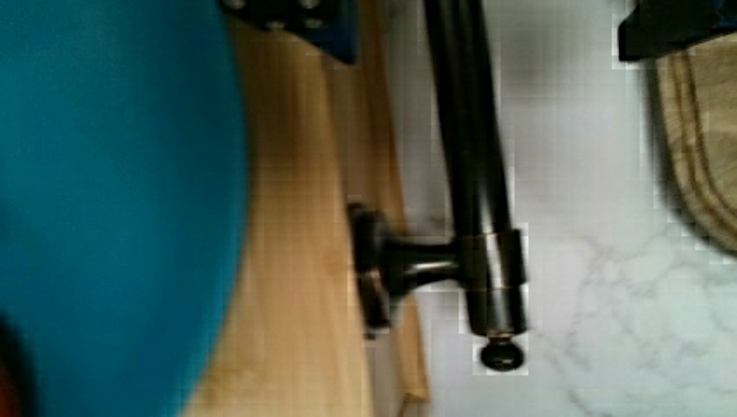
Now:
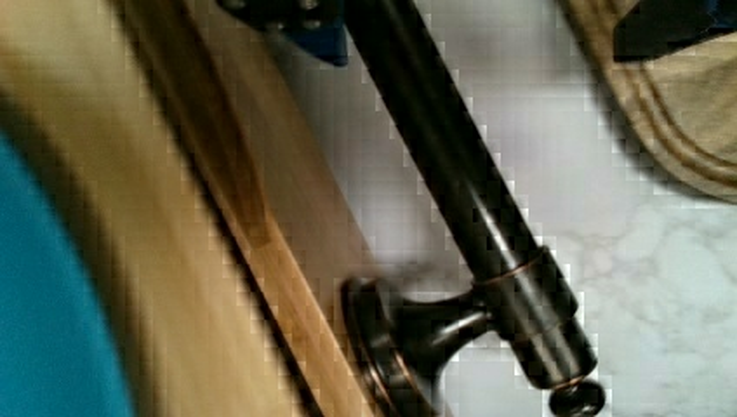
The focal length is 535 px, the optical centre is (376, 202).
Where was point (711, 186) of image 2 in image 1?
[724, 234]
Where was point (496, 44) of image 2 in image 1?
[579, 62]
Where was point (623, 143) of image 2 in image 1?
[661, 178]
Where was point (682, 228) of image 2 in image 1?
[688, 266]
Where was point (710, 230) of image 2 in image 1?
[711, 275]
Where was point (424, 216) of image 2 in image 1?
hidden
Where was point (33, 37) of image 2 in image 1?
out of view
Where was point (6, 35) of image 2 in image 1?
out of view
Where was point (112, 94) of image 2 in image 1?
out of view
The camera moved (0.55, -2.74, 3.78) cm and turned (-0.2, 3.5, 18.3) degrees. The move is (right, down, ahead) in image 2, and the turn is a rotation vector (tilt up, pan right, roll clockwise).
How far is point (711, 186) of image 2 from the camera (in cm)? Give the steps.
Match in image 1: (724, 234)
Lens distortion: small
Corrected for the turn = (724, 234) rotated by (0.2, -3.5, -18.3) degrees = (672, 129)
Disparity in y = 129 - 186 = -57 px
Pixels from centre = 129 - 202 = -73 px
Depth = (focal length * move down - pixels from centre * move ahead) / disparity = (535 * (-2.74) - (-73) * 3.78) / (-57) = (-1465.9 - (-275.94)) / (-57) = -1189.96 / (-57) = 20.9 cm
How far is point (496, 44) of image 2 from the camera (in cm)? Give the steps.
Match in image 1: (579, 62)
Lens distortion: small
Corrected for the turn = (579, 62) rotated by (0.2, -3.5, -18.3) degrees = (490, 12)
Disparity in y = 12 - 44 = -32 px
Pixels from centre = 12 - 202 = -190 px
Depth = (focal length * move down - pixels from centre * move ahead) / disparity = (535 * (-2.74) - (-190) * 3.78) / (-32) = (-1465.9 - (-718.2)) / (-32) = -747.7 / (-32) = 23.4 cm
